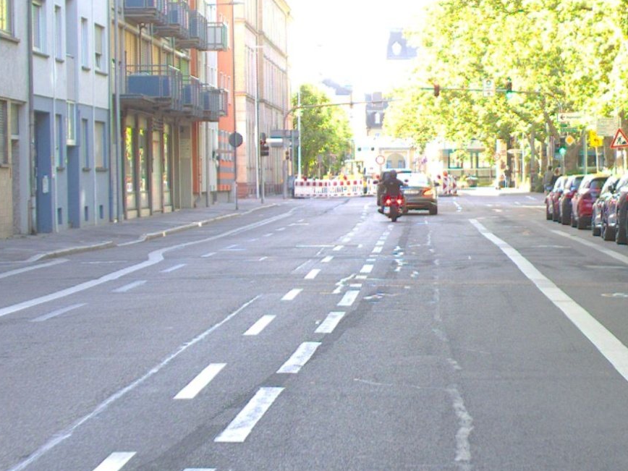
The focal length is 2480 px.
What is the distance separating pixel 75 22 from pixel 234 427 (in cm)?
4981

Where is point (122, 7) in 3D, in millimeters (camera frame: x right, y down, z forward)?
(-5420, -6416, 70599)

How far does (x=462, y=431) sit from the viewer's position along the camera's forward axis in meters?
13.6

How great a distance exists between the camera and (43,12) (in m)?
57.6

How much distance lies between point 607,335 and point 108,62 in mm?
49317

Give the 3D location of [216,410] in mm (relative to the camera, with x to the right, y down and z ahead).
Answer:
(-569, 1018, 14560)

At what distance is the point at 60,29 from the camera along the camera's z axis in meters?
60.1

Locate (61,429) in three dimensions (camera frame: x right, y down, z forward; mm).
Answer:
(-1399, 1068, 13818)

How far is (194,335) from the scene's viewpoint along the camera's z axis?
20374 mm

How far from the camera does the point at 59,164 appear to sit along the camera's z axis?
59031 millimetres

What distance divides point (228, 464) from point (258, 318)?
9.90 m

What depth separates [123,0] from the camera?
72.0 metres

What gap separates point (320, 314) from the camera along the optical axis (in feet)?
75.2

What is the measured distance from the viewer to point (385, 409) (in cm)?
1469

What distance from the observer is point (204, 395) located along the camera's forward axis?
51.1 feet
